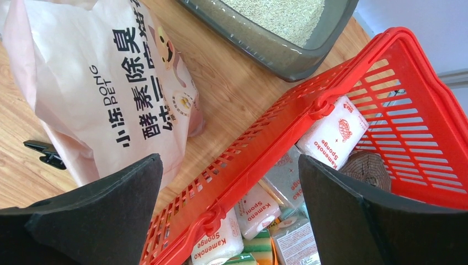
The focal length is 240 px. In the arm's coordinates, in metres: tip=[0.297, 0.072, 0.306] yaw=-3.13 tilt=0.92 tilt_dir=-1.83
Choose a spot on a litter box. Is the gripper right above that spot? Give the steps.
Litter box: pixel (291, 61)
Spot straight below the gripper: (176, 141)
Offset right in the image ≈ 0.173 m
Offset up in the image ≈ 0.129 m
Image right, in the arm's axes = (cos(yaw), sin(yaw)) = (cos(-3.13), sin(-3.13)) = (-1.000, -0.012)
Image up, in the arm's axes = (-sin(yaw), cos(yaw)) = (0.012, -1.000)
Move = offset right × image right + offset up × image up = 0.173 × (-1.000, -0.012) + 0.129 × (0.012, -1.000) = (-0.171, -0.131) m
Target = tip + move = (0.297, 0.072) + (-0.171, -0.131) = (0.126, -0.059) m
Length of the move = √((-0.171)² + (-0.131)²) = 0.215 m
Lined up (within 0.02 m)? 0.215 ≥ 0.02, so no
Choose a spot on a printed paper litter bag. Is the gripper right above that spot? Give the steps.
Printed paper litter bag: pixel (102, 79)
Spot straight below the gripper: (176, 141)
Offset right in the image ≈ -0.078 m
Offset up in the image ≈ 0.059 m
Image right, in the arm's axes = (cos(yaw), sin(yaw)) = (cos(-3.13), sin(-3.13)) = (-1.000, -0.012)
Image up, in the arm's axes = (-sin(yaw), cos(yaw)) = (0.012, -1.000)
Move = offset right × image right + offset up × image up = -0.078 × (-1.000, -0.012) + 0.059 × (0.012, -1.000) = (0.079, -0.058) m
Target = tip + move = (0.297, 0.072) + (0.079, -0.058) = (0.376, 0.014) m
Length of the move = √(0.079² + (-0.058)²) = 0.098 m
Lined up (within 0.02 m)? 0.098 ≥ 0.02, so no
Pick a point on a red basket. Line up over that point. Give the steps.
Red basket: pixel (416, 118)
Spot straight below the gripper: (176, 141)
Offset right in the image ≈ 0.306 m
Offset up in the image ≈ 0.032 m
Image right, in the arm's axes = (cos(yaw), sin(yaw)) = (cos(-3.13), sin(-3.13)) = (-1.000, -0.012)
Image up, in the arm's axes = (-sin(yaw), cos(yaw)) = (0.012, -1.000)
Move = offset right × image right + offset up × image up = 0.306 × (-1.000, -0.012) + 0.032 × (0.012, -1.000) = (-0.306, -0.036) m
Target = tip + move = (0.297, 0.072) + (-0.306, -0.036) = (-0.009, 0.036) m
Length of the move = √((-0.306)² + (-0.036)²) = 0.308 m
Lined up before moving (within 0.02 m)? 0.308 ≥ 0.02, so no
